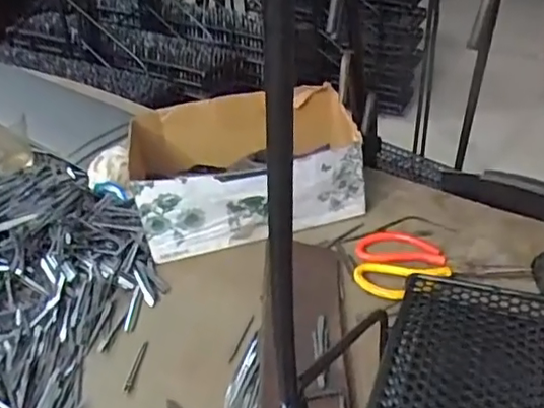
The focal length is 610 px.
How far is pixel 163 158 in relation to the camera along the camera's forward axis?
0.877 metres

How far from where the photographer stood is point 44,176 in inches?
35.67

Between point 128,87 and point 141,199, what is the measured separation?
1.986ft

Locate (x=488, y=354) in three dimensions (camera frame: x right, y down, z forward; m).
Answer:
(0.183, 0.127, 0.512)

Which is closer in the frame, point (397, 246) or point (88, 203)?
point (397, 246)

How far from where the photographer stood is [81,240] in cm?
78.0

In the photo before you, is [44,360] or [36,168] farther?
[36,168]

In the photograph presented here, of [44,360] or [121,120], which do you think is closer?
[44,360]

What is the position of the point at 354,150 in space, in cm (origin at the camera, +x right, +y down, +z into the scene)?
(9.8, -6.3, 72.3)

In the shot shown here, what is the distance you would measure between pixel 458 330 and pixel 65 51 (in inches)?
51.87

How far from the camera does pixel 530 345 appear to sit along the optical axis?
518mm

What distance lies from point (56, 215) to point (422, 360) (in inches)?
20.55

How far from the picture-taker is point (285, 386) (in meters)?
0.293

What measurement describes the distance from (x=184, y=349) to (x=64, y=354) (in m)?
0.126

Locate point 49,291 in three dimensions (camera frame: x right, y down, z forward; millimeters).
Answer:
(-262, 103, 720)

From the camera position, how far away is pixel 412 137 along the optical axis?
234.0 cm

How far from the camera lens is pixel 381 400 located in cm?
49.2

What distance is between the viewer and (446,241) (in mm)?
734

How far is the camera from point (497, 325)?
1.765 feet

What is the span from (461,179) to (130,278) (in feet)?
1.420

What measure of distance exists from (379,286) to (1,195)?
540 mm

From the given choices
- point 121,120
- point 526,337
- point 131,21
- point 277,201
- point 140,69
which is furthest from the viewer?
point 131,21

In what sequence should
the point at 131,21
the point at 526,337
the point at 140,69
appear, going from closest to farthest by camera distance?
the point at 526,337
the point at 140,69
the point at 131,21
